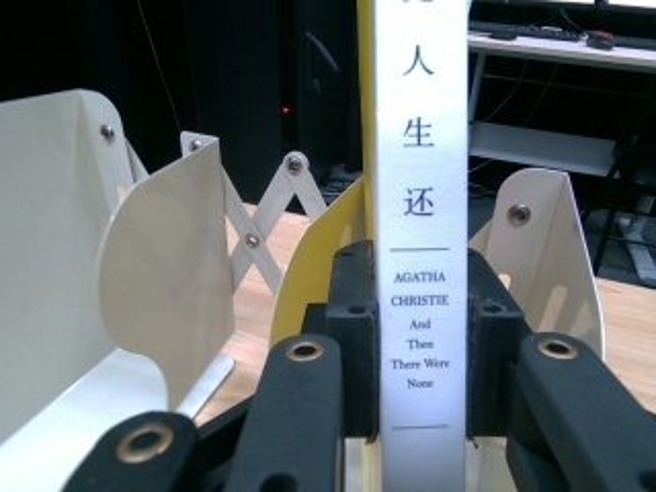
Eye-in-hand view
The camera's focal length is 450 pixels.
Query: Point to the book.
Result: column 423, row 206
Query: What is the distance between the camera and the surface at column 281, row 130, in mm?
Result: About 1569 mm
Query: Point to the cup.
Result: I can't tell, because I don't see any cup.
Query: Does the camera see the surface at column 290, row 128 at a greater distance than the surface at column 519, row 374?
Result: Yes
